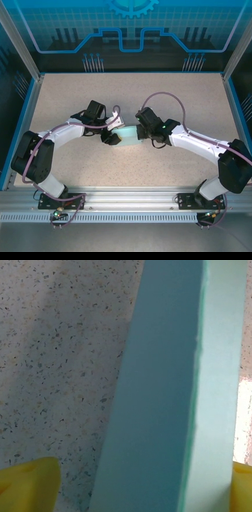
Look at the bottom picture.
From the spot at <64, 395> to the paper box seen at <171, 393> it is 12.0 cm.
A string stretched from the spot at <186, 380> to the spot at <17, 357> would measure 15.5 cm.
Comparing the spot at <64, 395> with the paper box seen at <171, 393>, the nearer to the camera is the paper box seen at <171, 393>.
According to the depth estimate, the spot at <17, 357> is 18.2 cm from the camera.
